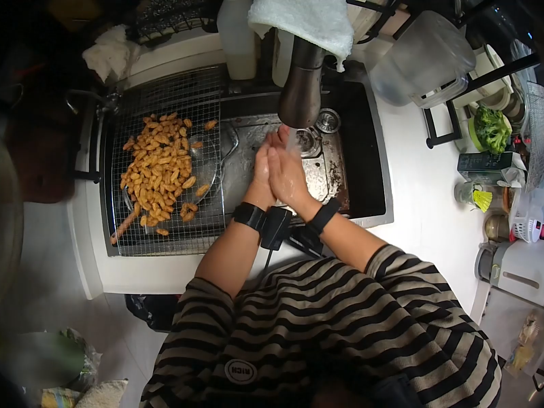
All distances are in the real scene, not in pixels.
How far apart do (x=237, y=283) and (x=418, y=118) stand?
0.612 meters

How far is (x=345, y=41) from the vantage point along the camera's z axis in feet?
0.370

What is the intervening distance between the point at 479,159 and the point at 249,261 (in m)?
0.689

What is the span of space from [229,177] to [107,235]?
41.0cm

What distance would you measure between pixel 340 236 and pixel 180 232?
330mm

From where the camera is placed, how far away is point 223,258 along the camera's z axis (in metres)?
0.316

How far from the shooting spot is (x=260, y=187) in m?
0.361

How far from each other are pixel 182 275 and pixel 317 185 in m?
0.464

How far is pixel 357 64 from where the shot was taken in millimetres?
413

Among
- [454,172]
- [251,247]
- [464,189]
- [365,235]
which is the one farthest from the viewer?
[454,172]

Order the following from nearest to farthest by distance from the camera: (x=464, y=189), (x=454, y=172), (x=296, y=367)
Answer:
(x=296, y=367) < (x=464, y=189) < (x=454, y=172)

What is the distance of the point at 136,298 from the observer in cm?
51.8

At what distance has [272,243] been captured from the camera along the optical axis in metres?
0.328

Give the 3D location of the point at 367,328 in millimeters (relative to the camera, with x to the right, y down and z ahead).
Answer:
(107, 140, 188)

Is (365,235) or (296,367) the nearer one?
(296,367)

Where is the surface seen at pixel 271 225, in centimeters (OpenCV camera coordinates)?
(0.0, 3.4, 32.8)

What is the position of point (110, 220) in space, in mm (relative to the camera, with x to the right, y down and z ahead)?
(-408, 33, 411)

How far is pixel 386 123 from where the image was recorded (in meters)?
0.444

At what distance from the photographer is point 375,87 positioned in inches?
17.11

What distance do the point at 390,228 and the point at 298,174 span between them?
29.1 cm

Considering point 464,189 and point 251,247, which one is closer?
point 251,247

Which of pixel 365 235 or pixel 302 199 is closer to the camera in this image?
pixel 365 235

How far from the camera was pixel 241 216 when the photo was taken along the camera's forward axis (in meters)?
0.340
